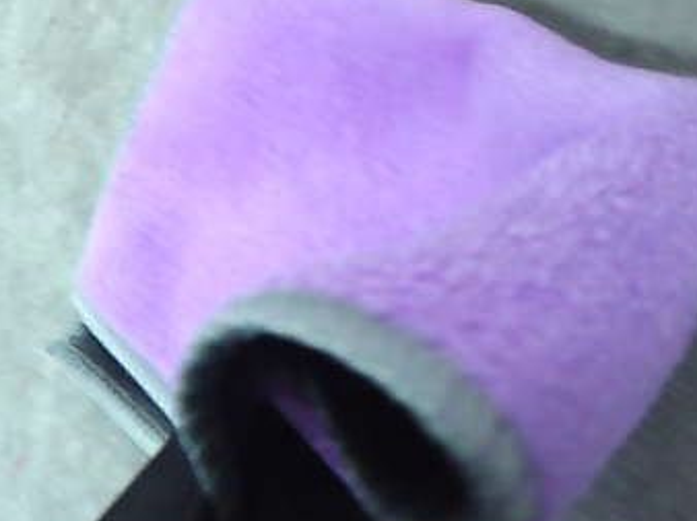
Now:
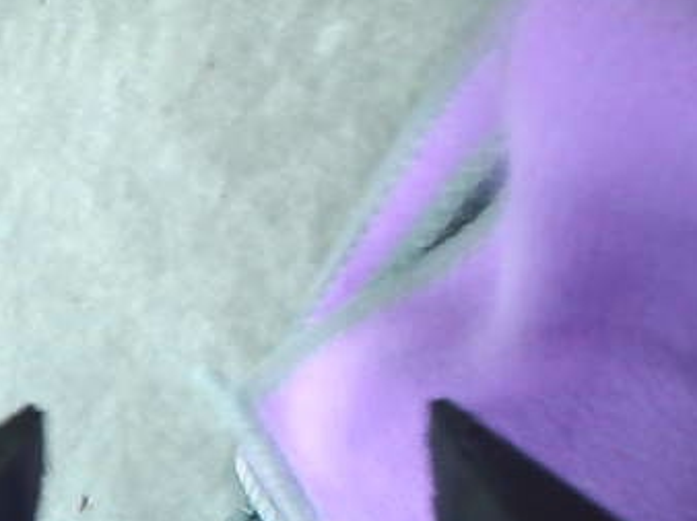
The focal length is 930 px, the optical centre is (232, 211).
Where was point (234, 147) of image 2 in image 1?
[71, 77]
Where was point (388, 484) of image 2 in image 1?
[172, 266]
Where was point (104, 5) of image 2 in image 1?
out of view
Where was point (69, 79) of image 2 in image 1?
out of view
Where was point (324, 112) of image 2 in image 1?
[132, 36]
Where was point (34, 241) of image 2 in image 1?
out of view
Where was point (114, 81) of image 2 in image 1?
out of view
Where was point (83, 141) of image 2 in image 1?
out of view
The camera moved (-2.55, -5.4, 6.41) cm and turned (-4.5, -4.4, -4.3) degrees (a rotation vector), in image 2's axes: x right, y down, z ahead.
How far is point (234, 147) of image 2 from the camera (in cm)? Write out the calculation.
Same point in image 1: (71, 77)
Lens distortion: small
Corrected for the turn = (71, 77) rotated by (4.5, 4.4, 4.3) degrees = (155, -6)
Shift in y = -6 − 147 = -153 px
Pixels from centre = -6 − 211 = -217 px
Depth = (focal length × move down − pixels from centre × move ahead) ÷ shift = (930 × (-5.4) − (-217) × 6.41) ÷ (-153) = (-5022 − (-1390.97)) ÷ (-153) = -3631.03 ÷ (-153) = 23.7 cm
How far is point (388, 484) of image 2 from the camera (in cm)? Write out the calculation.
Same point in image 1: (172, 266)
Lens distortion: small
Corrected for the turn = (172, 266) rotated by (4.5, 4.4, 4.3) degrees = (242, 191)
Shift in y = 191 − 484 = -293 px
Pixels from centre = 191 − 211 = -20 px
Depth = (focal length × move down − pixels from centre × move ahead) ÷ shift = (930 × (-5.4) − (-20) × 6.41) ÷ (-293) = (-5022 − (-128.2)) ÷ (-293) = -4893.8 ÷ (-293) = 16.7 cm
